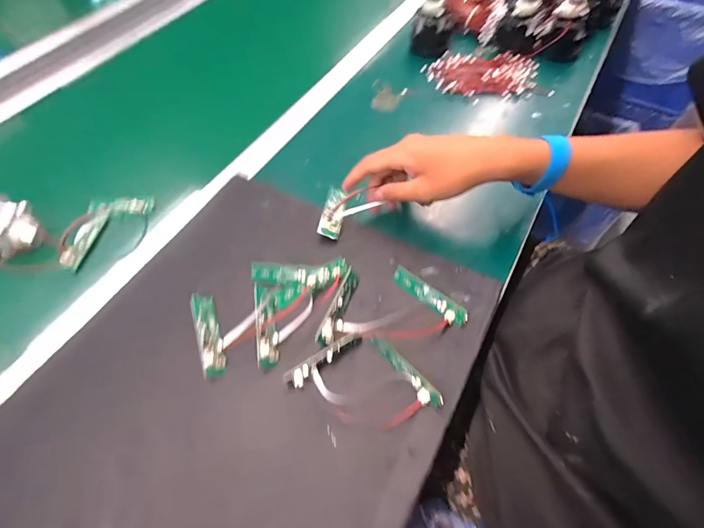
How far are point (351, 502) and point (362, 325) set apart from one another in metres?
0.142

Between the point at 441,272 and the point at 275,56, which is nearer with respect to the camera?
the point at 441,272

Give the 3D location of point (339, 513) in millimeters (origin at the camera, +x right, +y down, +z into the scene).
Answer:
(-9, 195, 285)

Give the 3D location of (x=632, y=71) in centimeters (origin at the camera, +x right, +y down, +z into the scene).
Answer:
(85.6, -58.8, 111.4)

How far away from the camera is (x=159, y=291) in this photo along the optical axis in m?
0.397

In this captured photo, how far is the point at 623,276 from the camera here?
316 mm

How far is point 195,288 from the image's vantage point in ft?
1.317

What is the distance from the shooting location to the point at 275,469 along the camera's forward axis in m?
0.305

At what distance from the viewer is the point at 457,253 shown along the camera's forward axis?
0.445m

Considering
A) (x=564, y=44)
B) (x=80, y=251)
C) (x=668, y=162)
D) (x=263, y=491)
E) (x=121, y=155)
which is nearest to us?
(x=263, y=491)

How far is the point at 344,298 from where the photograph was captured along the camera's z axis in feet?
1.195

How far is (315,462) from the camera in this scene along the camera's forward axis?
0.306m

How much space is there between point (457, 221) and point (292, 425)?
0.955 feet

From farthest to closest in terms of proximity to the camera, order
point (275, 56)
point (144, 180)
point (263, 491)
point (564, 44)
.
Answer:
point (275, 56)
point (144, 180)
point (564, 44)
point (263, 491)

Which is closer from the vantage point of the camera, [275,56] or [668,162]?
[668,162]

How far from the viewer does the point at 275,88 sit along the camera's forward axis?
132.7 cm

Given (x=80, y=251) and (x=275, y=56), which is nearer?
(x=80, y=251)

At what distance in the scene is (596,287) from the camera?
1.097 feet

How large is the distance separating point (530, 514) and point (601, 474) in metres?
0.085

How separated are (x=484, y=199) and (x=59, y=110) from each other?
2.703 ft

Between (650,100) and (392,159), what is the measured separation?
4.372ft

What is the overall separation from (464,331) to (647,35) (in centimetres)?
121.5

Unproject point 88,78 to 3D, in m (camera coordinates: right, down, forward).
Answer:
(-0.532, -0.374, 0.736)
